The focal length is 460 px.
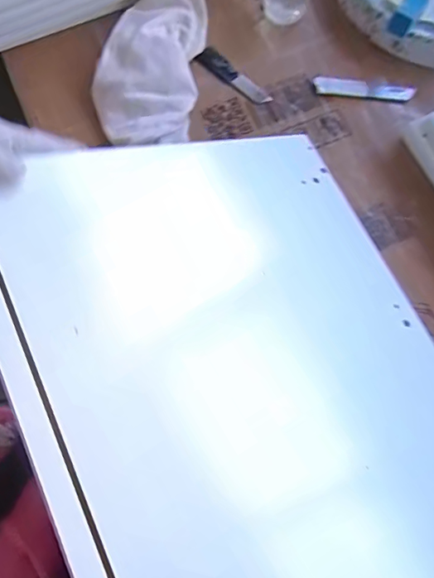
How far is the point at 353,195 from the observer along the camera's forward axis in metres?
0.528

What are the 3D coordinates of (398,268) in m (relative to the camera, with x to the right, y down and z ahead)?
(0.200, -0.022, 0.510)

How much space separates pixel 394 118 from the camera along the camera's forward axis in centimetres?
54.7

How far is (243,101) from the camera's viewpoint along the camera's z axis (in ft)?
1.823

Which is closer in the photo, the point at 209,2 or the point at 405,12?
the point at 405,12

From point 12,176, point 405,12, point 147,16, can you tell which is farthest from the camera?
point 147,16

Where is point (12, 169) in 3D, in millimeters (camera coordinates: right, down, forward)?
(-151, -88, 342)

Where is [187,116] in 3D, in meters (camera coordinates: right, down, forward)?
(-0.034, -0.202, 0.541)

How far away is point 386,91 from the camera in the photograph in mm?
551

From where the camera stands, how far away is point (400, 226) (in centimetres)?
52.0

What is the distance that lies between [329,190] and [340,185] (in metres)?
0.028

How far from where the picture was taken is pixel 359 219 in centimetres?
52.0

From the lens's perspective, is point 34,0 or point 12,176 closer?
point 12,176

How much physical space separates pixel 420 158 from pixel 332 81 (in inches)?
5.64

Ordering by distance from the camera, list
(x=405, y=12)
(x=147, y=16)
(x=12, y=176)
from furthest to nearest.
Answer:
(x=147, y=16) → (x=405, y=12) → (x=12, y=176)

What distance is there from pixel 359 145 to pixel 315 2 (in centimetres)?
19.1

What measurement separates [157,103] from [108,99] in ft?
0.183

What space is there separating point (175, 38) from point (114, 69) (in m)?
0.082

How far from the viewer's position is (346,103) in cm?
55.2

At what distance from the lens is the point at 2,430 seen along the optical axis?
43.3cm

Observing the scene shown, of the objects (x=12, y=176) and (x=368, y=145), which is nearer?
(x=12, y=176)

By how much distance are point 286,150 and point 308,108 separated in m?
0.089

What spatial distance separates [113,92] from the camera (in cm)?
52.9
